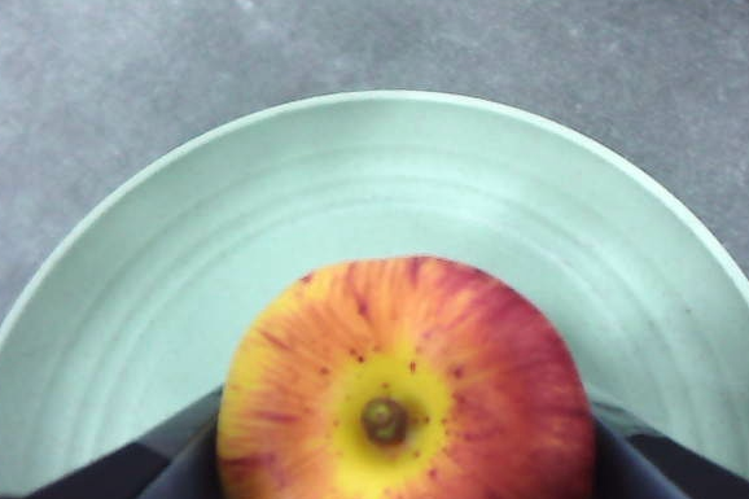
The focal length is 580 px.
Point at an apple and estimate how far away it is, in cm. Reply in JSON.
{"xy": [404, 401], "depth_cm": 8.9}
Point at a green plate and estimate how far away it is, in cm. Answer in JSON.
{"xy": [128, 323], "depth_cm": 17.7}
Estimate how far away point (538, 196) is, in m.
0.173
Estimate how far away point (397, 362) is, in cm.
9.0
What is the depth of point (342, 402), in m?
0.089
